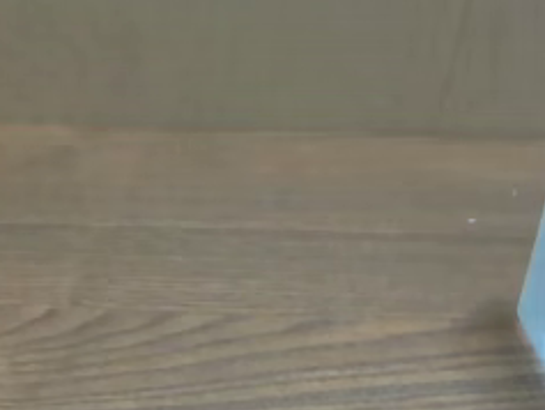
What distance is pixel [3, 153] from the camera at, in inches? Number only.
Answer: 21.0
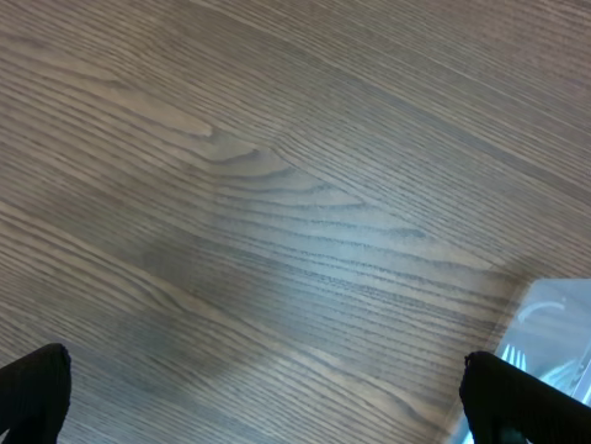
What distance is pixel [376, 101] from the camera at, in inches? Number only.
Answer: 12.9
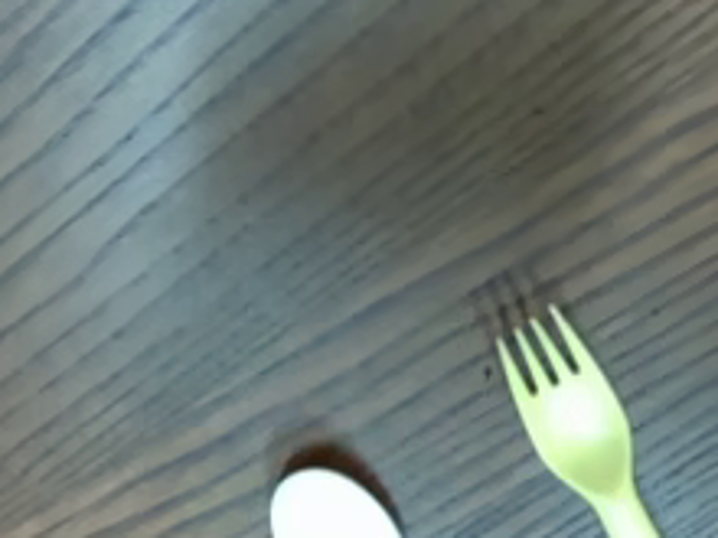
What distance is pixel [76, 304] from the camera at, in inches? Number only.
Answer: 10.9
